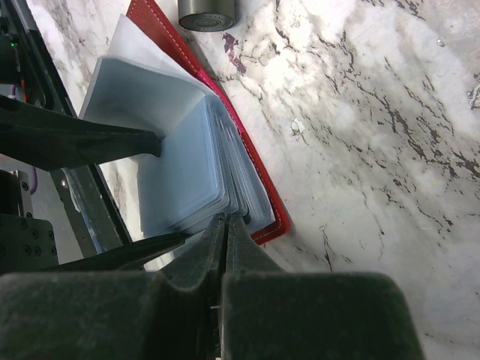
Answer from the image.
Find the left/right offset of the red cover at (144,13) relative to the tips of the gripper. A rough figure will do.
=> 0.05 m to the left
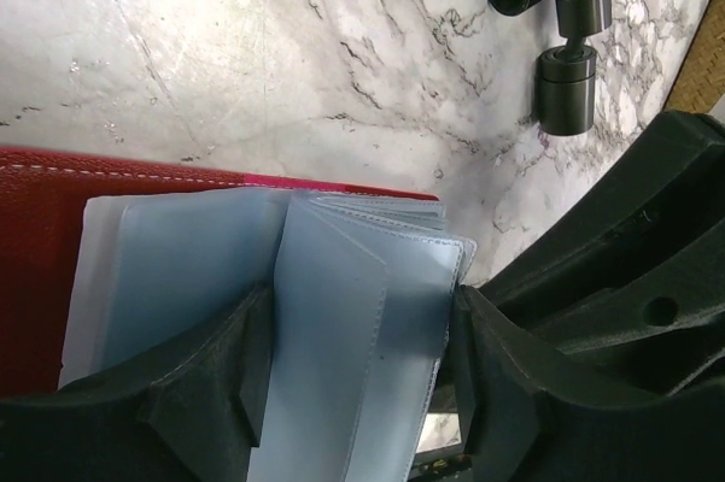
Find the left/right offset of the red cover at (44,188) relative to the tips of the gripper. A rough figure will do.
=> 0.06 m to the left
